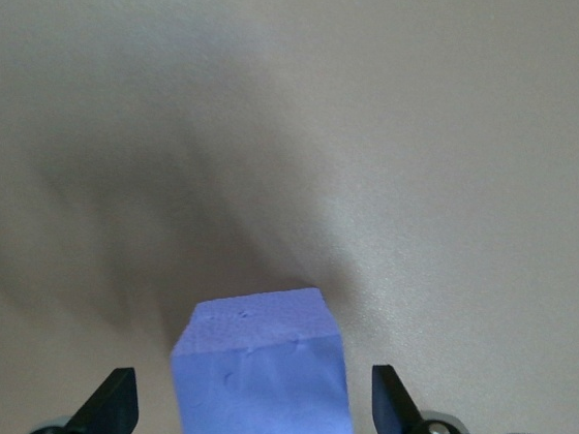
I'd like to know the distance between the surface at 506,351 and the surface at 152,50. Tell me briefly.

Going straight from the surface at 506,351 to the surface at 152,50 covers 225 mm.

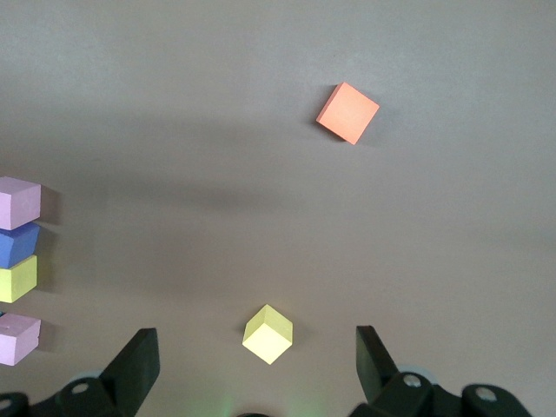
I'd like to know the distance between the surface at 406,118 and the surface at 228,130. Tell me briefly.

Going straight from the surface at 406,118 to the surface at 228,130 covers 275 mm.

